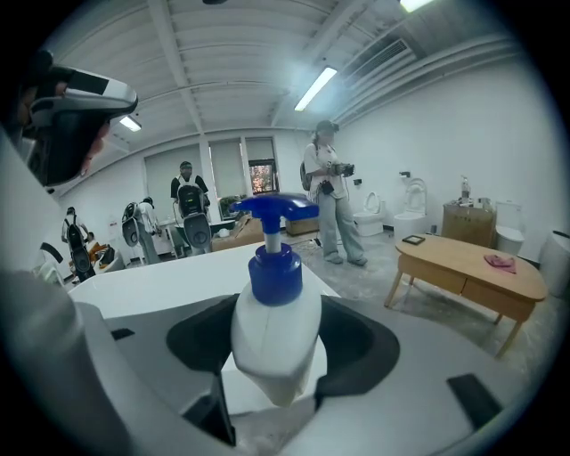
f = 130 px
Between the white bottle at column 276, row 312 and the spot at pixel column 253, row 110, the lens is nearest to the white bottle at column 276, row 312.
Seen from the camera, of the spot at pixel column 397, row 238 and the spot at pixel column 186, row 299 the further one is the spot at pixel column 397, row 238.
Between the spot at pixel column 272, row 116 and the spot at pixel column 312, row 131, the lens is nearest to the spot at pixel column 272, row 116.
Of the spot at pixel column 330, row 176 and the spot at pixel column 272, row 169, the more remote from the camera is the spot at pixel column 272, row 169.
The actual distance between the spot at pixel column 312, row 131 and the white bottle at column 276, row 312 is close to four hundred thirty-nine centimetres.
